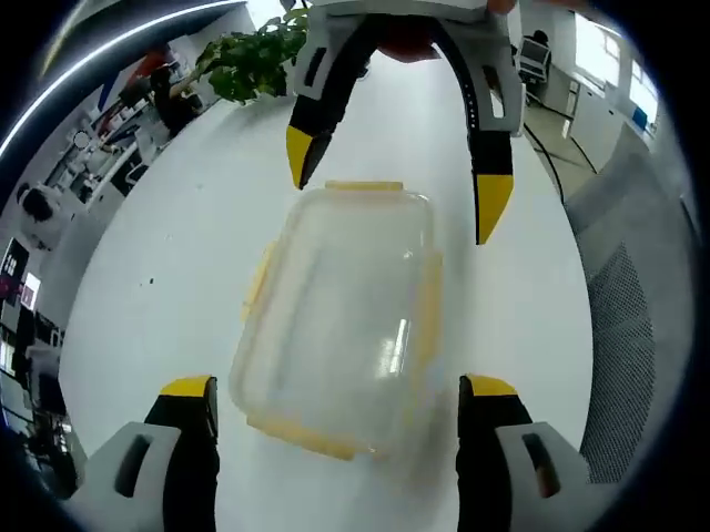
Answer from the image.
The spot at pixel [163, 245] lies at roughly 13 inches from the camera.
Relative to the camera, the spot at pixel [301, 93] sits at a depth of 4 inches.
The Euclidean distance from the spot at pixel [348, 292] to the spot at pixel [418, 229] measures 4 inches.
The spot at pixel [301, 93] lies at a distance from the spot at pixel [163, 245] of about 15 inches.
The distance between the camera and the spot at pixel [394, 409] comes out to 6 inches.
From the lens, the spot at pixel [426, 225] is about 9 inches away.
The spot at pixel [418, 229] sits 9 inches from the camera.
